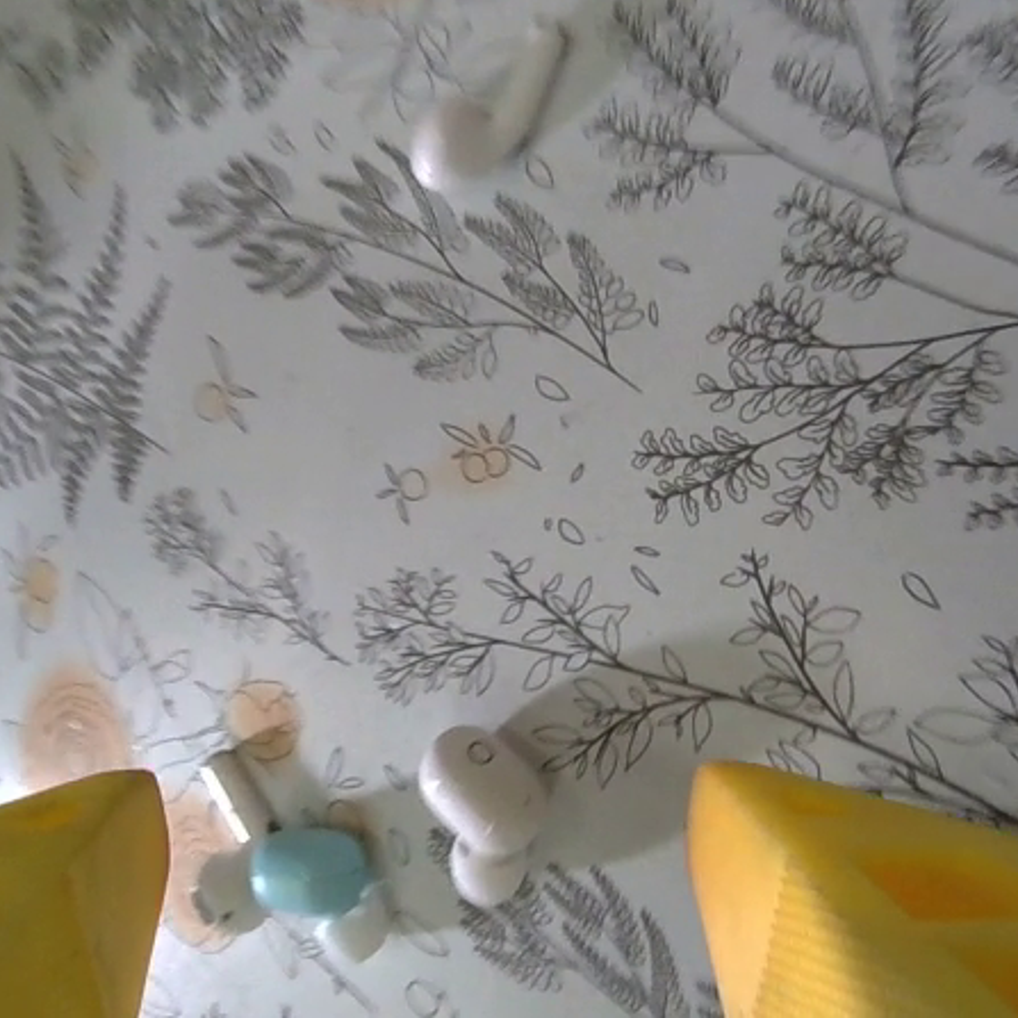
- To drag the pale-blue earbud located at x=308, y=871 toward the middle of the image, which side of it do you hold, right or left?
[A] right
[B] left
- [A]
- Sweeping your eyes across from the right edge, would the pale-blue earbud located at x=308, y=871 be seen before or after the midpoint?
[A] before
[B] after
- [B]
